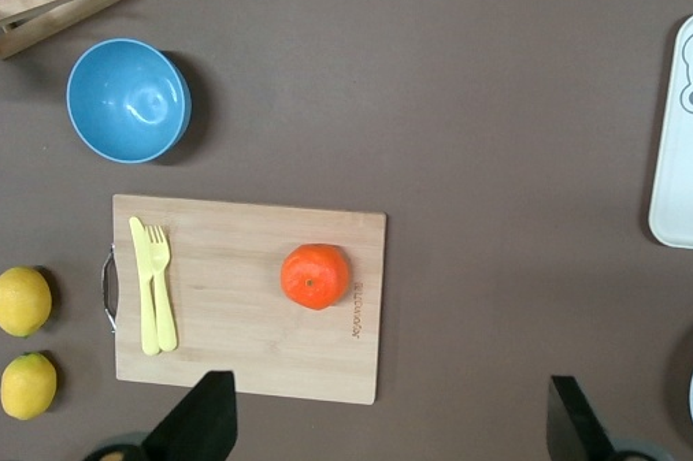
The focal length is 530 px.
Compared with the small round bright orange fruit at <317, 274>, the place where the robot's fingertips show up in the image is lower.
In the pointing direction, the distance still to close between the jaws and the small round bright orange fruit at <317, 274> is 41.4 cm.
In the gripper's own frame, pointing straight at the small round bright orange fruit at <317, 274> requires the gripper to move down.
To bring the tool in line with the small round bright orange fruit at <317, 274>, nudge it left.
